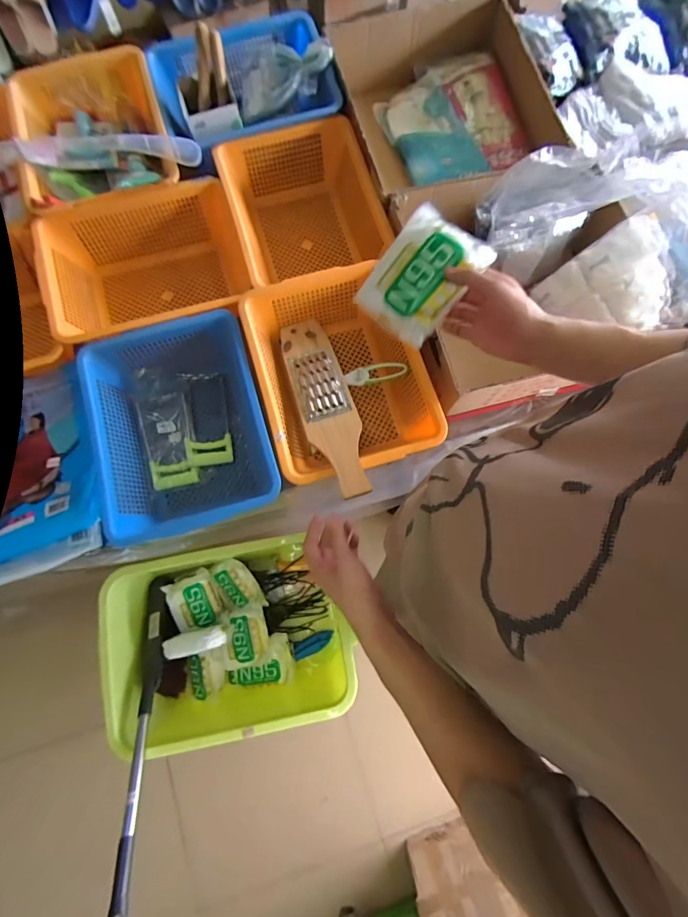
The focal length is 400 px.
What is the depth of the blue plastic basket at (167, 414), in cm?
73.7
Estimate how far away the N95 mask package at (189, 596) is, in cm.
94.9
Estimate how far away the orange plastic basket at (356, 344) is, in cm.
75.5
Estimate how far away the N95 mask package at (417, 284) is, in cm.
50.6
